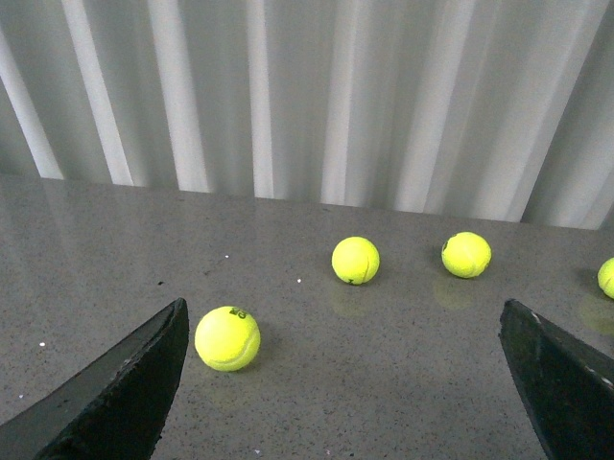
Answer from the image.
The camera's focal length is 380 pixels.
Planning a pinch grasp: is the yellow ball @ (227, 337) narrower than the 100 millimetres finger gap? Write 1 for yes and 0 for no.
1
